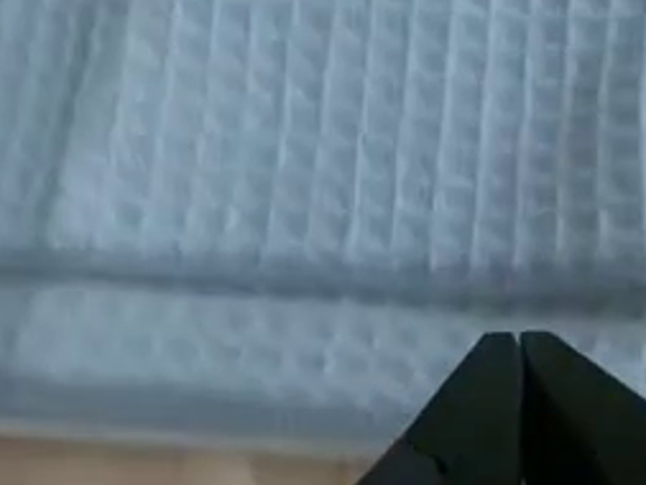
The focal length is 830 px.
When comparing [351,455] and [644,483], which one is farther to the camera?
[351,455]

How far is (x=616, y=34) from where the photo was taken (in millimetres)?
157

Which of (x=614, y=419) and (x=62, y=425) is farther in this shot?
(x=62, y=425)

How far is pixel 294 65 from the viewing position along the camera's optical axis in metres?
0.17

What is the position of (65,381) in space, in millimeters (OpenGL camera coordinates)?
(-46, -25, -163)

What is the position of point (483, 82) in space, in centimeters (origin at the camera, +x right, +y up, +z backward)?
(3.2, 3.1, -16.1)

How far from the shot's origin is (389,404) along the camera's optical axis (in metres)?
0.15

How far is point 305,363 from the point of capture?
155 millimetres

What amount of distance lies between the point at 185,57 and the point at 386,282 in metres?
0.06

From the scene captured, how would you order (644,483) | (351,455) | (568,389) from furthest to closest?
(351,455) → (568,389) → (644,483)

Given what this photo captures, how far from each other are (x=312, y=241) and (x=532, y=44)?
0.06 m

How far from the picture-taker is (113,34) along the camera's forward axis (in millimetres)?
176

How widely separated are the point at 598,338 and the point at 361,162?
0.182 feet

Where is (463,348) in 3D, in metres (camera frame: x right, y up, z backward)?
(0.026, -0.019, -0.150)

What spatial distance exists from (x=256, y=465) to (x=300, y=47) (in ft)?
0.26

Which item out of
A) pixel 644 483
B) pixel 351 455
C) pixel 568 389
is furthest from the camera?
pixel 351 455

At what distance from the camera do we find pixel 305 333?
0.16 m

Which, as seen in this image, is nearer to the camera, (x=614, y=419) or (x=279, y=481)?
(x=614, y=419)

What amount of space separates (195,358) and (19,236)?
0.142 feet

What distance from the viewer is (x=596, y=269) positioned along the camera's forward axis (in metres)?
0.14

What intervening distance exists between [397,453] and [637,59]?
4.42 inches

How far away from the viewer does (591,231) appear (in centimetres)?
15.1

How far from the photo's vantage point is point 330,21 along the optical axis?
6.67 inches
